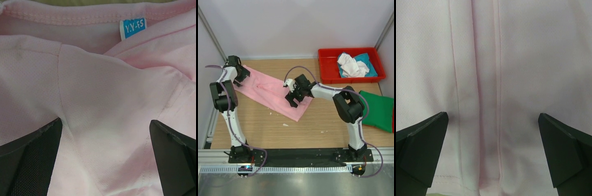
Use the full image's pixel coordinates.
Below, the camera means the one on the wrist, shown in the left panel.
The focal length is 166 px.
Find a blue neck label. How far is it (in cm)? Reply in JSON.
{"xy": [127, 29], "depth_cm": 13.0}
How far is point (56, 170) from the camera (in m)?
0.159
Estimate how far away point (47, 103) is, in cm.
13.4
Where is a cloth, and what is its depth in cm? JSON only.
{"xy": [101, 105], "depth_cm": 14.8}
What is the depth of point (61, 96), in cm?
13.5
